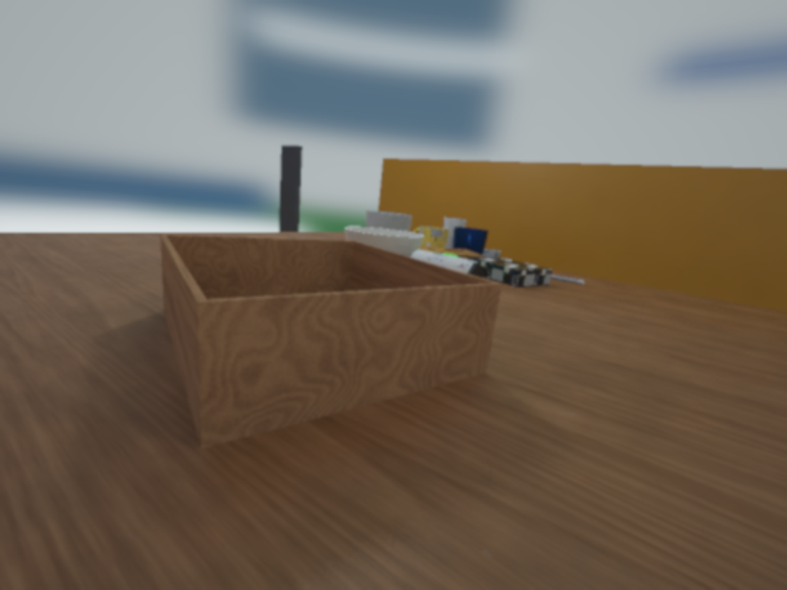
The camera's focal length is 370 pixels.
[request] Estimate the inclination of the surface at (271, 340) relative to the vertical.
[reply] 0 deg.
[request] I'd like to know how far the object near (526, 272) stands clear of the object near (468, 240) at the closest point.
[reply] 12 cm.
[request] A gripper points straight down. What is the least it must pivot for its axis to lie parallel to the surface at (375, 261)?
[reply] 0 deg.
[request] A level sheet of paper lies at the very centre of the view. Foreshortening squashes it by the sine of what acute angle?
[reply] 14 deg.
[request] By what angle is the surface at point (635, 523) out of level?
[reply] 0 deg.
